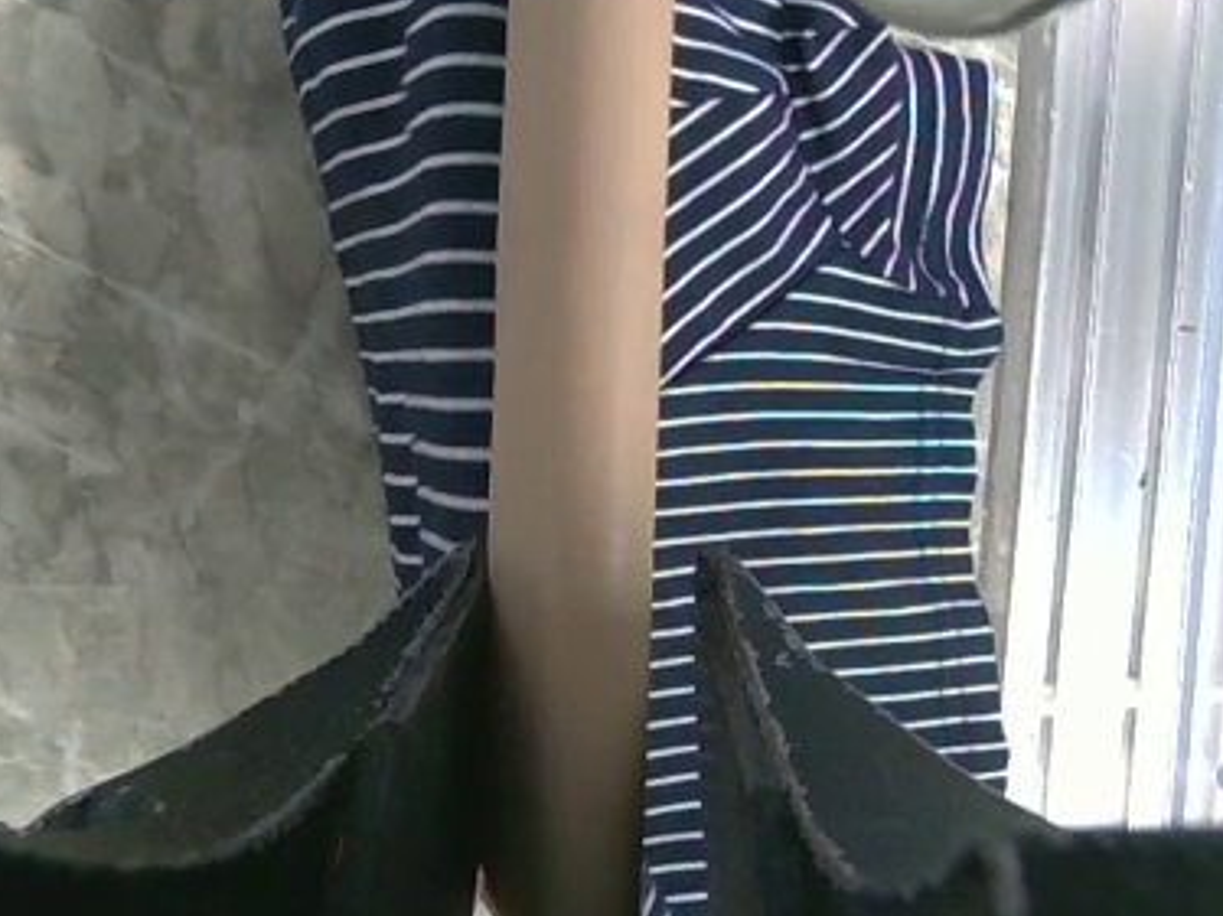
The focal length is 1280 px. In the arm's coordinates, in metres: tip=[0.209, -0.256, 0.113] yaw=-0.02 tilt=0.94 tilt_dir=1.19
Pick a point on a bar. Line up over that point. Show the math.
Bar: pixel (582, 226)
Where the gripper would land: (600, 580)
Offset right in the image ≈ -0.010 m
Offset up in the image ≈ 0.038 m
Image right, in the arm's axes = (cos(yaw), sin(yaw)) = (cos(-0.02), sin(-0.02)) = (1.000, -0.020)
Image up, in the arm's axes = (-sin(yaw), cos(yaw)) = (0.020, 1.000)
Move = offset right * image right + offset up * image up = -0.010 * (1.000, -0.020) + 0.038 * (0.020, 1.000) = (-0.009, 0.038) m
Target = tip + move = (0.209, -0.256) + (-0.009, 0.038) = (0.200, -0.218) m
Distance to move = sqrt((-0.009)^2 + 0.038^2) = 0.039 m
Lined up to begin with (within 0.02 m)? 0.039 >= 0.02, so no
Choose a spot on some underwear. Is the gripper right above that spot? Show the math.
Underwear: pixel (816, 356)
Where the gripper would land: (600, 580)
Offset right in the image ≈ 0.092 m
Offset up in the image ≈ 0.030 m
Image right, in the arm's axes = (cos(yaw), sin(yaw)) = (cos(-0.02), sin(-0.02)) = (1.000, -0.020)
Image up, in the arm's axes = (-sin(yaw), cos(yaw)) = (0.020, 1.000)
Move = offset right * image right + offset up * image up = 0.092 * (1.000, -0.020) + 0.030 * (0.020, 1.000) = (0.093, 0.028) m
Target = tip + move = (0.209, -0.256) + (0.093, 0.028) = (0.302, -0.228) m
Distance to move = sqrt(0.093^2 + 0.028^2) = 0.097 m
Lined up (within 0.02 m)? 0.097 >= 0.02, so no
